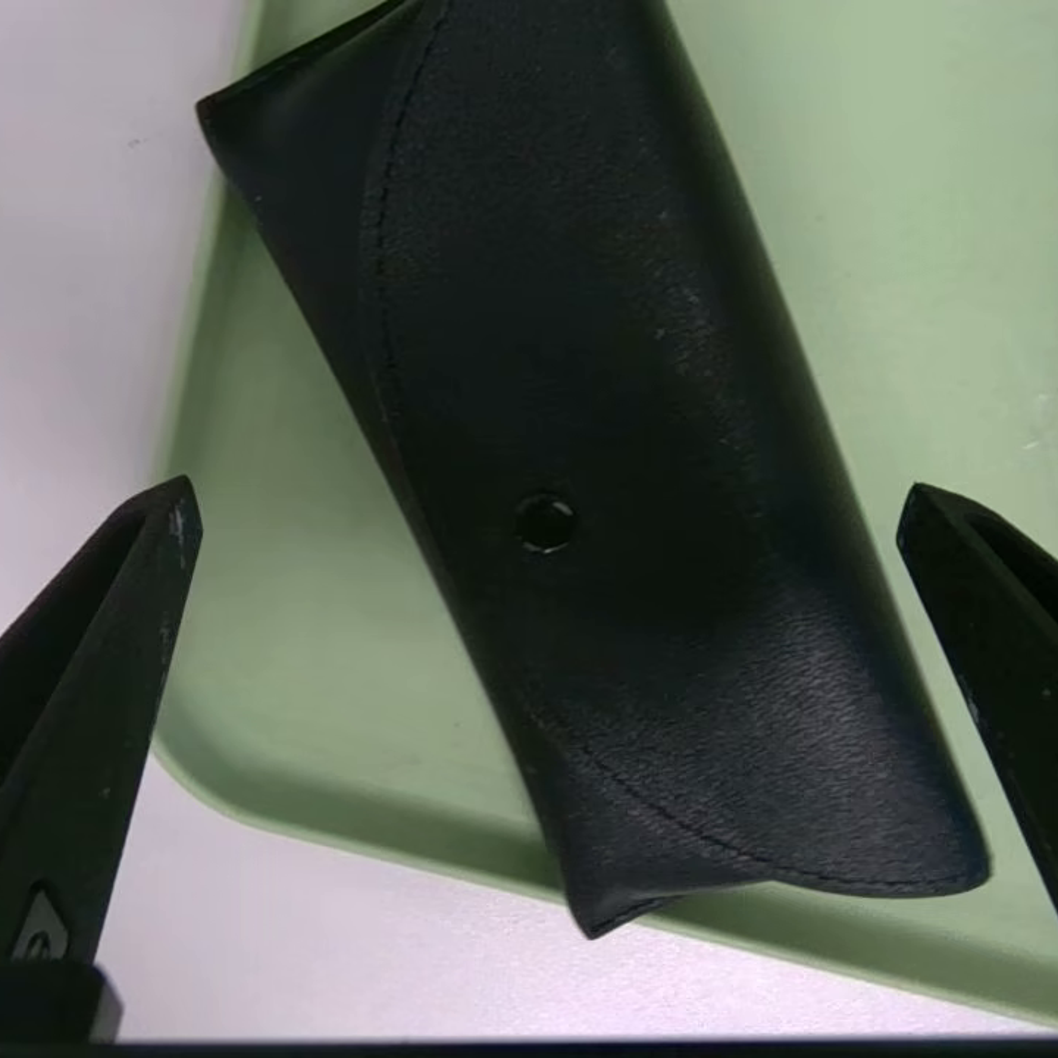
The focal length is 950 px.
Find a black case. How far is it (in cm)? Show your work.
Pixel: (470, 156)
Opposite edges: (429, 560), (811, 384)
Size in pixels = sqrt((811 - 429)**2 + (560 - 384)**2) = 421 px
True size ~ 6.4 cm
Depth = focal length * true size / size in pixels = 950 * 6.4 / 421 = 14.4 cm
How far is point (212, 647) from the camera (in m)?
0.19
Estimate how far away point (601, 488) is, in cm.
14.1
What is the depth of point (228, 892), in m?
0.20
